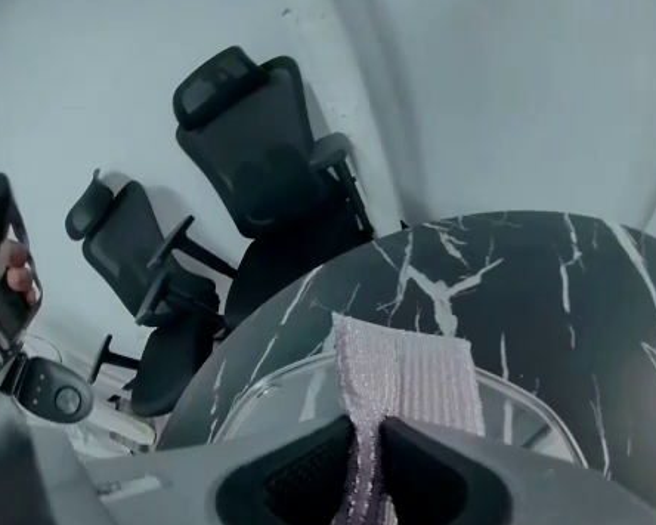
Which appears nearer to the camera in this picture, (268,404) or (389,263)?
(268,404)

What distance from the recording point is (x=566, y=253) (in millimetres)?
136

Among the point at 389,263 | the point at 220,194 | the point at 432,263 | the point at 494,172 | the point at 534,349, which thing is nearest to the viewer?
the point at 534,349

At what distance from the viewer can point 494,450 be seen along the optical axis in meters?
0.043

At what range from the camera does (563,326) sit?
0.103m

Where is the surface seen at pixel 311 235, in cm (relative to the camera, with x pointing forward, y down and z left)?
(83.3, -9.8, 6.3)

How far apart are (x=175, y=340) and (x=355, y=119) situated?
1026mm

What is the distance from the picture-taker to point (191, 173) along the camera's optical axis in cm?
91.1

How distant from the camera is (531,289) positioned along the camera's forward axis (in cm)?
13.5

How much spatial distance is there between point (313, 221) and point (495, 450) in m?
0.896

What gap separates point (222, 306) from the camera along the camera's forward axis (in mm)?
1051

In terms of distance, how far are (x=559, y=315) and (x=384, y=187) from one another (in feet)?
1.940

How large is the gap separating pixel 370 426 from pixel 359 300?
0.131 m

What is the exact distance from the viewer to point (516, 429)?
8.0 cm

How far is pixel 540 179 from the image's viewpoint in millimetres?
287

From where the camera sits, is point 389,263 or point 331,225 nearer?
point 389,263

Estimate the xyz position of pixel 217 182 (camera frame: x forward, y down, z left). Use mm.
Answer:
(892, -331, 451)

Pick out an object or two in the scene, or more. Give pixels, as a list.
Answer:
- sparkly lilac scrub cloth [404,373]
